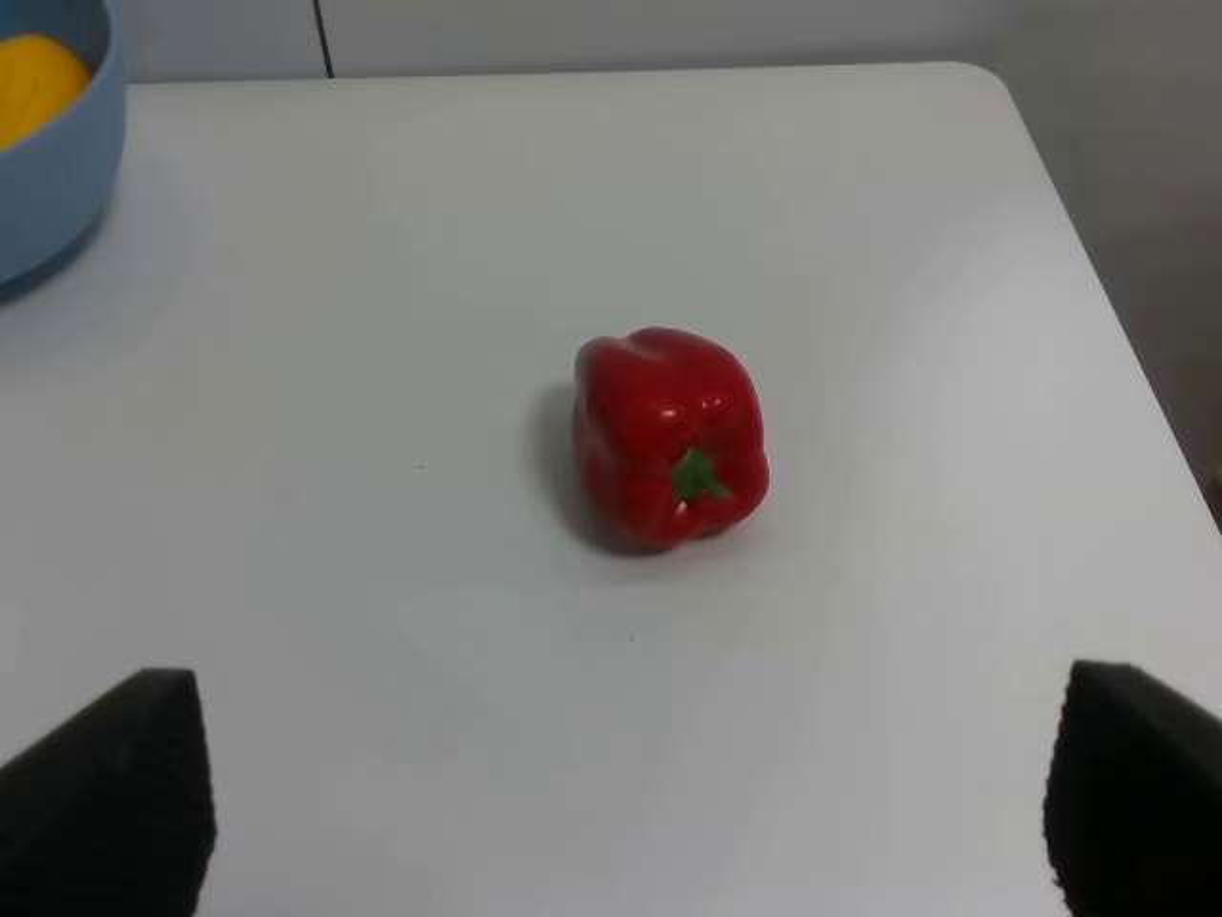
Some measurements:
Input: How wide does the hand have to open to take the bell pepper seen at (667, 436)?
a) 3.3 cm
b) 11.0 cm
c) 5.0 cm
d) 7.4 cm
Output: d
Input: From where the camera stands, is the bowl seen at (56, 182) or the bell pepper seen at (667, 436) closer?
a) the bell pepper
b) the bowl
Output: a
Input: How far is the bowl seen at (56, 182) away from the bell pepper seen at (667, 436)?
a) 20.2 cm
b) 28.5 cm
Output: b
